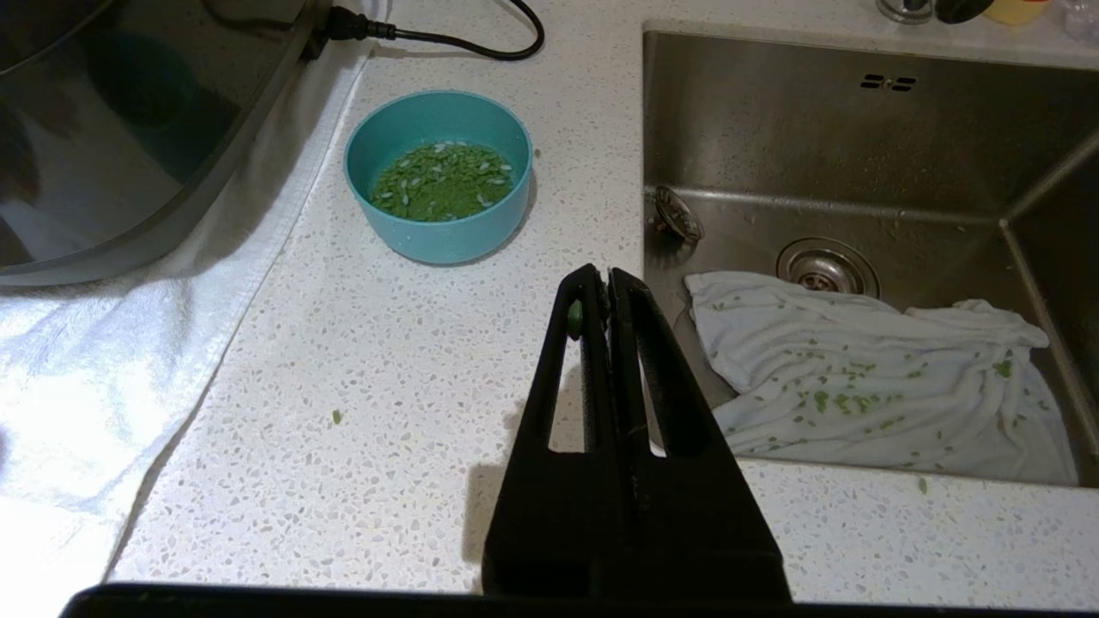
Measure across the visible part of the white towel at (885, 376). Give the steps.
Real size ~ 31.7 cm
Endpoints: (709, 361), (1052, 392)
Apparent size = sqrt((1052 - 709)**2 + (392 - 361)**2) = 344 px
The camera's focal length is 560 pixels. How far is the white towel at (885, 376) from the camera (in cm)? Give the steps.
Distance = focal length * real size / apparent size = 560 * 31.7 / 344 = 51.6 cm
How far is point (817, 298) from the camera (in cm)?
53.1
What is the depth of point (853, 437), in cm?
46.0
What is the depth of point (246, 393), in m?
0.285
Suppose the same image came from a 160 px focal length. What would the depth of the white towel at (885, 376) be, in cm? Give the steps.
Distance = focal length * real size / apparent size = 160 * 31.7 / 344 = 14.7 cm
